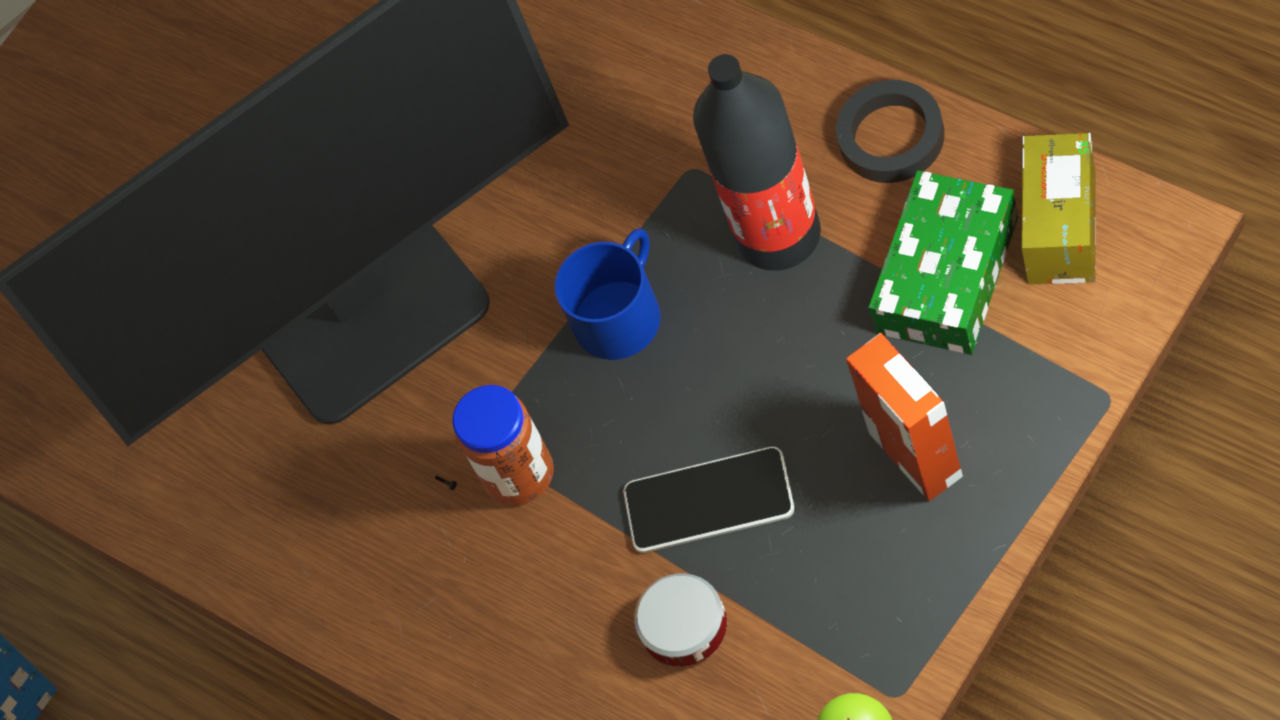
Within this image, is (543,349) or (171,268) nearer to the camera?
(171,268)

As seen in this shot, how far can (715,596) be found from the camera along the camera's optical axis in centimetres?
281.8

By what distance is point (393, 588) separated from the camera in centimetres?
293.0

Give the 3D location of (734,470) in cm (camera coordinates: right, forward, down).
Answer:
(9.2, 290.4, 10.8)

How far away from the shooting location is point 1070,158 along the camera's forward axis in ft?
9.547

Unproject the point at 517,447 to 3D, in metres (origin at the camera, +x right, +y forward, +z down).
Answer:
(-0.117, 2.847, 0.084)

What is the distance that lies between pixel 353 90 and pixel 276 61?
1.581ft

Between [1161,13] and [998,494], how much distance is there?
50.33 inches

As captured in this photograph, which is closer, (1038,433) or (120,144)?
(1038,433)

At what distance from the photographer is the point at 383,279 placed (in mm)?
3086

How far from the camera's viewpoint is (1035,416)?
287.3cm

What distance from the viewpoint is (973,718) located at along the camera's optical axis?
3531 millimetres

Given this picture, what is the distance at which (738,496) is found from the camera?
113.77 inches

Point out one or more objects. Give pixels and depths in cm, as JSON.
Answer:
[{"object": "jar", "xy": [502, 445], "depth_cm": 283.3}, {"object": "box", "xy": [1058, 208], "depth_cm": 288.7}]

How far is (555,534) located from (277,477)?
304mm

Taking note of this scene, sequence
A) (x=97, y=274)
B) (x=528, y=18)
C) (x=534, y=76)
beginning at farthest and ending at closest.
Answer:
(x=528, y=18), (x=534, y=76), (x=97, y=274)

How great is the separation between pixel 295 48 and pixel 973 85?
106.1 cm

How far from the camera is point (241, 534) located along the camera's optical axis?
9.821 ft
